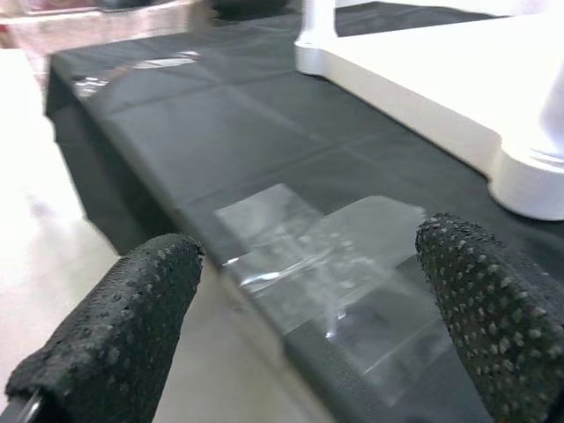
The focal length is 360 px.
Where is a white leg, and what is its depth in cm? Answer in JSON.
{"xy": [318, 33], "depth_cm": 39.4}
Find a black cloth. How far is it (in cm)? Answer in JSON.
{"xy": [171, 144], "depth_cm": 28.0}
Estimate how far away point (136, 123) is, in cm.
31.6
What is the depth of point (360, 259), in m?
0.18
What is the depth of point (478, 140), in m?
0.25
